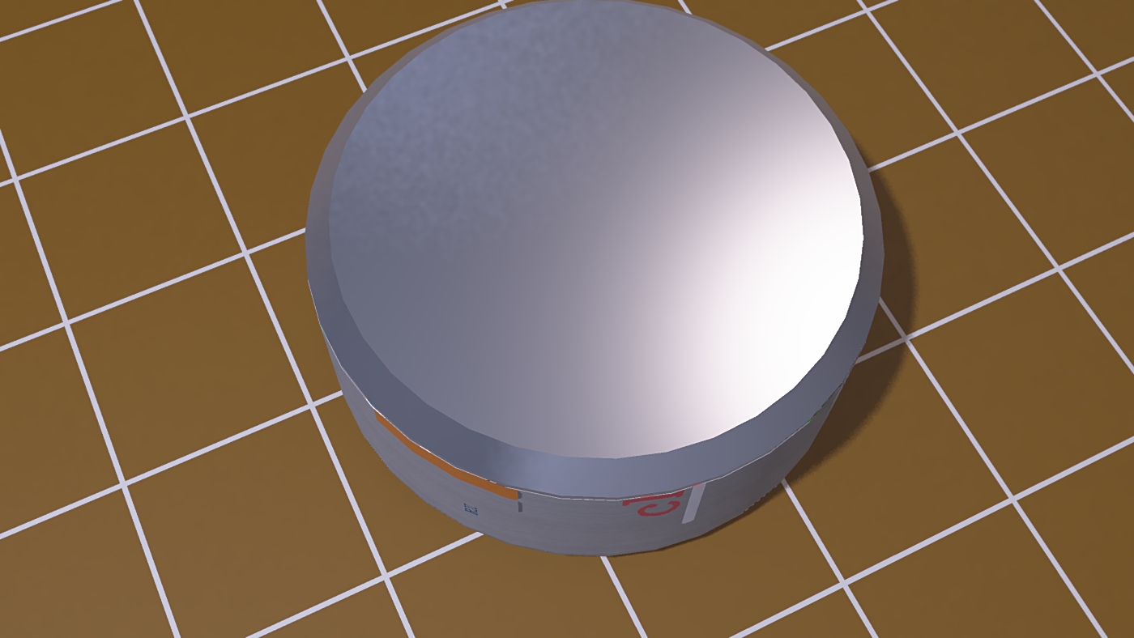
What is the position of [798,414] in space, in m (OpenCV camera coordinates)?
(0.031, 0.013, 0.178)

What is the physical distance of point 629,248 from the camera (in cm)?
18.6

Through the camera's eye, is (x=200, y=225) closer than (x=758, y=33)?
Yes

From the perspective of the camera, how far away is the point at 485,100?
197mm

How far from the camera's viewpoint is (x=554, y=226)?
0.615ft

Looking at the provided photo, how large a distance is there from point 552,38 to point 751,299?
5.3 cm

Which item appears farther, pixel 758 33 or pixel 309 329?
pixel 758 33

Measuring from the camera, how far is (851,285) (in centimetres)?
18.4

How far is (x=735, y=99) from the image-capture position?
198 mm

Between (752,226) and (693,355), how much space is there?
0.075 feet

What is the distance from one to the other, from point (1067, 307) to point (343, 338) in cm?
12.4

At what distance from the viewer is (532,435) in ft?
0.57

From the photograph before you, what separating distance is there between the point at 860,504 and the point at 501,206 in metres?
0.07

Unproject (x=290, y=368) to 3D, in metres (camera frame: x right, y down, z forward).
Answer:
(-0.045, 0.008, 0.215)

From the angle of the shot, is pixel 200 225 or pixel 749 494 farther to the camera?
pixel 200 225

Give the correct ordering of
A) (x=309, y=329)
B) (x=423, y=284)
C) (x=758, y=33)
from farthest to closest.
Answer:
1. (x=758, y=33)
2. (x=309, y=329)
3. (x=423, y=284)

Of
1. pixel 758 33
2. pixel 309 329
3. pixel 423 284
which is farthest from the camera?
pixel 758 33

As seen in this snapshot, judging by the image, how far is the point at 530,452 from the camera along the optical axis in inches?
6.77

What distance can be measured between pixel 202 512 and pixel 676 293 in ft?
0.27

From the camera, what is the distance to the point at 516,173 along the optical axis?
191mm

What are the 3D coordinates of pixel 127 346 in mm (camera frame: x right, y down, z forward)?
(-73, 4, 216)

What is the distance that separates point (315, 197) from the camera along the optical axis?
0.19 m

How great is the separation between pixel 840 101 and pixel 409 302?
0.333 feet
